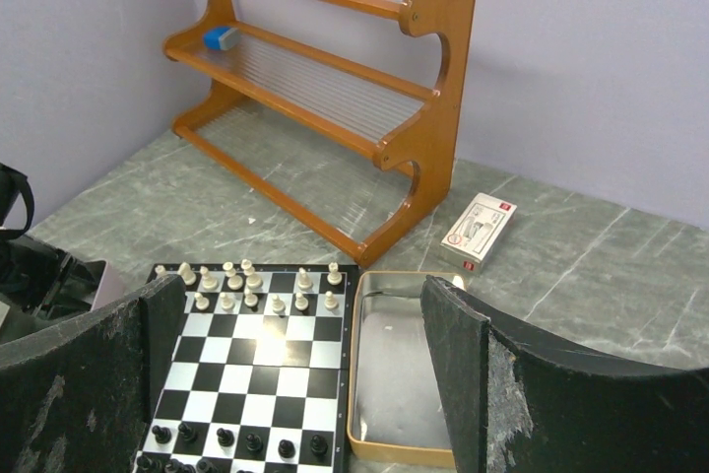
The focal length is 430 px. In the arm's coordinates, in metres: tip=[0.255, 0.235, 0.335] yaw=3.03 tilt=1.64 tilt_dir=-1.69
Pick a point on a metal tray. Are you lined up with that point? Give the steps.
Metal tray: at (395, 413)
Going straight down, the gripper lands: below the image
Gap right in the image ≈ 0.045 m
Gap up in the image ≈ 0.080 m
Image right, in the arm's axes = (cos(yaw), sin(yaw)) = (cos(3.03), sin(3.03)) = (-0.994, 0.111)
Image up, in the arm's axes = (-sin(yaw), cos(yaw)) = (-0.111, -0.994)
Move = gap right · image right + gap up · image up = 0.045 · (-0.994, 0.111) + 0.080 · (-0.111, -0.994) = (-0.054, -0.075) m
Goal = tip + move = (0.255, 0.235) + (-0.054, -0.075) = (0.201, 0.160) m
Length of the move = √((-0.054)² + (-0.075)²) = 0.092 m
Lined up (within 0.02 m)? 0.092 ≥ 0.02, so no
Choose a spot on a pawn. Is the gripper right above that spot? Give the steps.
Pawn: at (299, 298)
Going straight down, the gripper lands: below the image
Gap right in the image ≈ -0.052 m
Gap up in the image ≈ 0.209 m
Image right, in the arm's axes = (cos(yaw), sin(yaw)) = (cos(3.03), sin(3.03)) = (-0.994, 0.111)
Image up, in the arm's axes = (-sin(yaw), cos(yaw)) = (-0.111, -0.994)
Move = gap right · image right + gap up · image up = -0.052 · (-0.994, 0.111) + 0.209 · (-0.111, -0.994) = (0.028, -0.214) m
Goal = tip + move = (0.255, 0.235) + (0.028, -0.214) = (0.283, 0.021) m
Length of the move = √(0.028² + (-0.214)²) = 0.216 m
Lined up (within 0.02 m)? 0.216 ≥ 0.02, so no
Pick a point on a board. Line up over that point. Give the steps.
Board: at (256, 381)
Going straight down, the gripper lands: below the image
Gap right in the image ≈ -0.097 m
Gap up in the image ≈ 0.114 m
Image right, in the arm's axes = (cos(yaw), sin(yaw)) = (cos(3.03), sin(3.03)) = (-0.994, 0.111)
Image up, in the arm's axes = (-sin(yaw), cos(yaw)) = (-0.111, -0.994)
Move = gap right · image right + gap up · image up = -0.097 · (-0.994, 0.111) + 0.114 · (-0.111, -0.994) = (0.084, -0.124) m
Goal = tip + move = (0.255, 0.235) + (0.084, -0.124) = (0.339, 0.111) m
Length of the move = √(0.084² + (-0.124)²) = 0.150 m
Already lined up (within 0.02 m)? 0.150 ≥ 0.02, so no
